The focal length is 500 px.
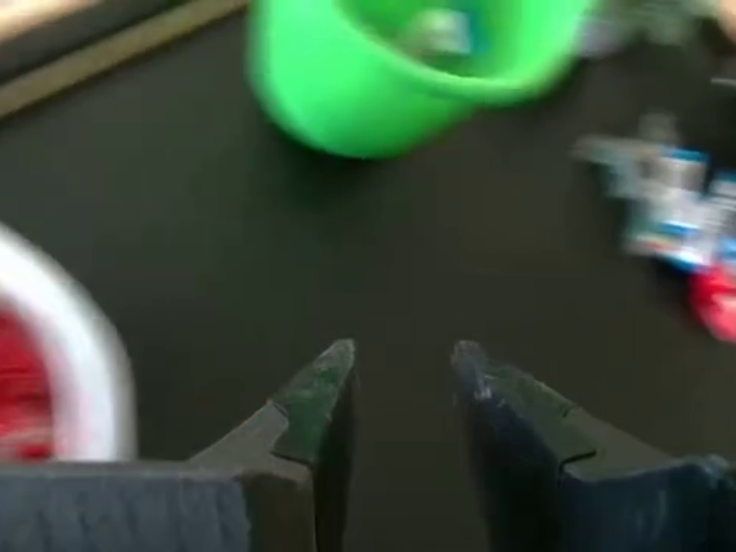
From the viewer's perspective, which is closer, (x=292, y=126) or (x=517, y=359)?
(x=292, y=126)

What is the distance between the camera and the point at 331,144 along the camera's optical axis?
0.31 m

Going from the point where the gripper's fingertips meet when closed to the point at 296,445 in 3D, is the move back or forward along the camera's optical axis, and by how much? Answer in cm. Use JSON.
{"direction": "back", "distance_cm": 4.8}

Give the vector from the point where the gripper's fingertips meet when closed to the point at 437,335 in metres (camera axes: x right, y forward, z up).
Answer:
(0.037, 0.223, -0.019)

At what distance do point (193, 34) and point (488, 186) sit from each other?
230 millimetres

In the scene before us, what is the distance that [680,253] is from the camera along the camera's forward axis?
43.1cm

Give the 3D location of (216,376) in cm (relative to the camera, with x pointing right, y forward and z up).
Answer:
(-8.3, 27.3, -5.5)

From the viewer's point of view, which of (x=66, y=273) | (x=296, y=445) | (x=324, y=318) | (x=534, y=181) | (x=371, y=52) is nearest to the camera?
(x=296, y=445)

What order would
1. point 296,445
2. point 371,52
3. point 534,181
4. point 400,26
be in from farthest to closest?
point 534,181 > point 400,26 > point 371,52 > point 296,445

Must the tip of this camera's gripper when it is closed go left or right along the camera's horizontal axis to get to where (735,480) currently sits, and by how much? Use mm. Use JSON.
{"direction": "right", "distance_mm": 18}

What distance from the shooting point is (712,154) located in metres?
0.50

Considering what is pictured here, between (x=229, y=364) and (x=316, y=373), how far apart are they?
20.8 centimetres

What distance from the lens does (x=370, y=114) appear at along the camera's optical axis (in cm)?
26.1

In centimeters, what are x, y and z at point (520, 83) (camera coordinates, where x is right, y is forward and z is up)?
(7.1, 23.2, 9.0)

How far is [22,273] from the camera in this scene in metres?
0.16

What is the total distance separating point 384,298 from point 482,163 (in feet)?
0.46

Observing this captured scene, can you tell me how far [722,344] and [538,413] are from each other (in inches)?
18.48

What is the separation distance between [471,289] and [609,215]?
0.532 feet

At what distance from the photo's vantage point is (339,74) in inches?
9.42

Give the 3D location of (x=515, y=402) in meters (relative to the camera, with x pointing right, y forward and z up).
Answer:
(0.023, 0.076, -0.019)

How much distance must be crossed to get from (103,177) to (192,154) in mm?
51

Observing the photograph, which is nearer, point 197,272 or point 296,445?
point 296,445

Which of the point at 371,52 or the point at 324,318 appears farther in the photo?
the point at 324,318

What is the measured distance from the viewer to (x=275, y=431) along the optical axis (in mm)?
65

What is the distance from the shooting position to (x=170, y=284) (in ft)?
0.90

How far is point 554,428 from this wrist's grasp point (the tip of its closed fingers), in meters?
0.04

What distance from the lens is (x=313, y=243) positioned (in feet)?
1.03
